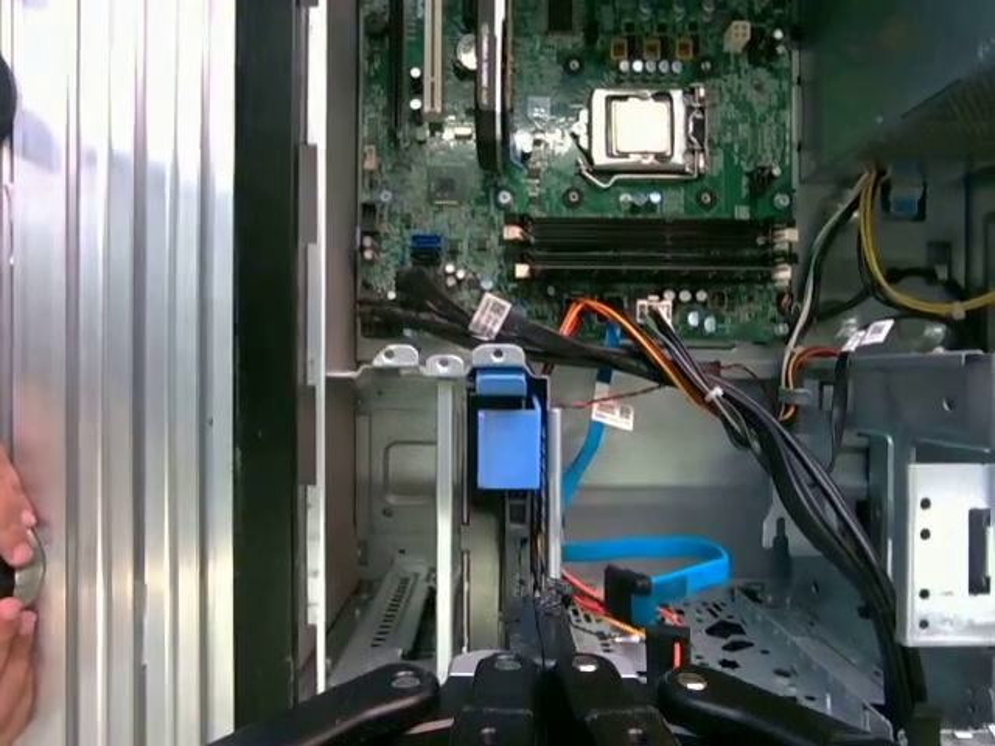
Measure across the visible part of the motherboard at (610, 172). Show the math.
Actual span ≈ 24.3 cm
Edges: (361, 172), (792, 172)
Span in pixels = 792 - 361 = 431 px
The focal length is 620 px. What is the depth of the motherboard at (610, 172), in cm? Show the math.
Depth = focal length * actual span / span in pixels = 620 * 24.3 / 431 = 35.0 cm
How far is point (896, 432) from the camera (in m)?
0.257
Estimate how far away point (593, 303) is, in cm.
31.3
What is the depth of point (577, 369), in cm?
30.9
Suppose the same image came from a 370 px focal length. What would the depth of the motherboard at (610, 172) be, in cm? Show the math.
Depth = focal length * actual span / span in pixels = 370 * 24.3 / 431 = 20.9 cm
